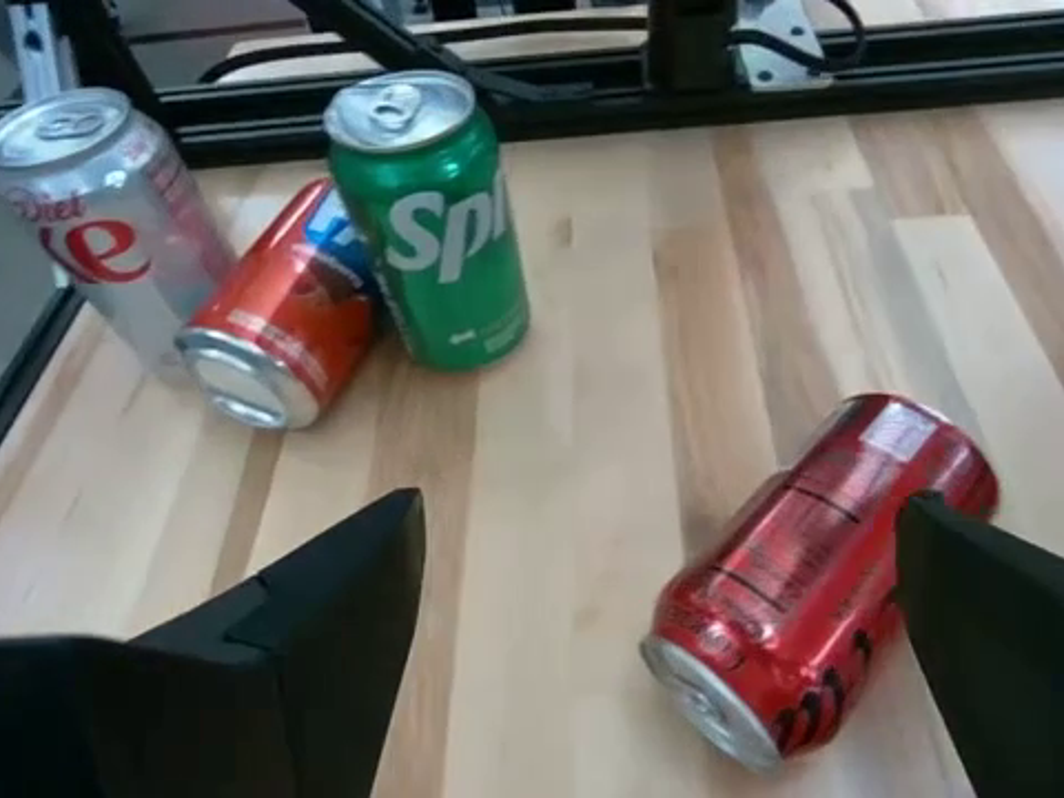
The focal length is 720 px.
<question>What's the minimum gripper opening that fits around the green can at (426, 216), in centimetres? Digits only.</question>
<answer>5.6</answer>
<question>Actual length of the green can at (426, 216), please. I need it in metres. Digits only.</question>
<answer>0.126</answer>
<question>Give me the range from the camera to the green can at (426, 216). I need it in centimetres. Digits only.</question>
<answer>26.7</answer>
